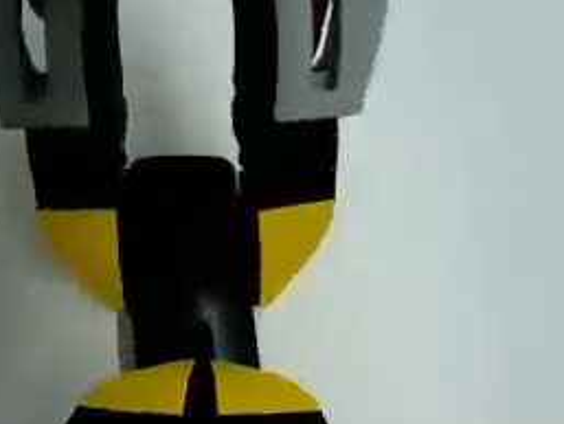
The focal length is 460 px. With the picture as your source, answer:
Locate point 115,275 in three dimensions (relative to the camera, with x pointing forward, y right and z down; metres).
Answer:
(0.139, -0.051, 0.021)

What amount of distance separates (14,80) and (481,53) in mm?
227

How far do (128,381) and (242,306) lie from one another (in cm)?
5.9

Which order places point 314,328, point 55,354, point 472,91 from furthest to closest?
point 472,91, point 314,328, point 55,354

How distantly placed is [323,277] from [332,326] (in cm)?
1.8

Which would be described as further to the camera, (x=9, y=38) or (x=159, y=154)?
(x=159, y=154)

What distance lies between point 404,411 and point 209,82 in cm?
15.3

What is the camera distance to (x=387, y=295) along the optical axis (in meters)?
0.170

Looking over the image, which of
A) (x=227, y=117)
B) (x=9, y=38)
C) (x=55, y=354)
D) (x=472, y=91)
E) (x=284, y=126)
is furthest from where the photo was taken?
(x=472, y=91)

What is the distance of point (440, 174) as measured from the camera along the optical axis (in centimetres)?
19.4

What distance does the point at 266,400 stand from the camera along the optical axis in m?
0.094

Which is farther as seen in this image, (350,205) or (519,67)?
(519,67)

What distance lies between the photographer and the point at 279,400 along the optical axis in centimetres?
9.4

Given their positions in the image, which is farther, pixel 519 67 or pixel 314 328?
pixel 519 67

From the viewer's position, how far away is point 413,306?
0.171 metres

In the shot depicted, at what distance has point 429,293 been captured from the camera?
0.173 meters

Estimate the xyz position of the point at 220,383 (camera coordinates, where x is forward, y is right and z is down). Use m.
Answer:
(0.101, -0.013, 0.040)

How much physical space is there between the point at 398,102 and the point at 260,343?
0.398 feet

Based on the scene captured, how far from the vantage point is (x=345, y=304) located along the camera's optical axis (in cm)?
16.6

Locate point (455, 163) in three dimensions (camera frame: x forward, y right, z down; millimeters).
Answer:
(197, 78, -19)

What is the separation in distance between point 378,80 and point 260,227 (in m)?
0.110

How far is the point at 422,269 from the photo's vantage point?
0.177m

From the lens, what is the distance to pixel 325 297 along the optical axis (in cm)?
16.6
